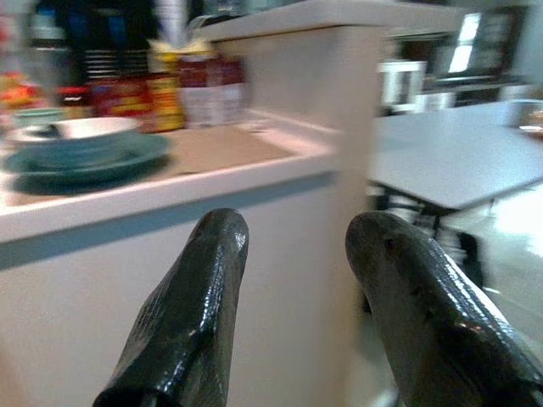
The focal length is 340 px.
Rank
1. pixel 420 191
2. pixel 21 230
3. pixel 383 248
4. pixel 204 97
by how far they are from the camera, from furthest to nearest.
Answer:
pixel 204 97, pixel 420 191, pixel 21 230, pixel 383 248

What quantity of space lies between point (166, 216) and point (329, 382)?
0.651 meters

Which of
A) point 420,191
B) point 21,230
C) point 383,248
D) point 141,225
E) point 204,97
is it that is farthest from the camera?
point 204,97

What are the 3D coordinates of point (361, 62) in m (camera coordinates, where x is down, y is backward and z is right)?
(-0.221, -0.559, 0.144)

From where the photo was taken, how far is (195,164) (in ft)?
1.766

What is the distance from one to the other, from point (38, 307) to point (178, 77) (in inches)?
21.16

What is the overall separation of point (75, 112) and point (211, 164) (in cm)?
41.2

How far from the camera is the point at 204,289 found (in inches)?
2.52

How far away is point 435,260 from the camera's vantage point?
71 millimetres

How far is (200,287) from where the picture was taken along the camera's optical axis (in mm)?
64

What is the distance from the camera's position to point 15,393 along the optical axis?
48.5 cm

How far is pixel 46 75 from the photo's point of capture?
0.761 meters

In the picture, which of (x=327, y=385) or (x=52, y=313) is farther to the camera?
(x=327, y=385)

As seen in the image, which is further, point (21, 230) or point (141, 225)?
point (141, 225)

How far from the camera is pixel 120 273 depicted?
49.3 centimetres

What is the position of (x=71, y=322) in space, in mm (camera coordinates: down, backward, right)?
(175, -486, -283)

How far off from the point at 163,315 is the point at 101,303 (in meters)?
0.509

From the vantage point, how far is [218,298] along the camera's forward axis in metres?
0.064

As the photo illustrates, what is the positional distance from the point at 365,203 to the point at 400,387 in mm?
637

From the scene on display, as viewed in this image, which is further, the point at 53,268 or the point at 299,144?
the point at 299,144

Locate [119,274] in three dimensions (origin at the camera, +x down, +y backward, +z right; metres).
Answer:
(0.108, -0.494, -0.219)

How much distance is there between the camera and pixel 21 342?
0.463 meters

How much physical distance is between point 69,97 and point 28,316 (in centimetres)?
48.1
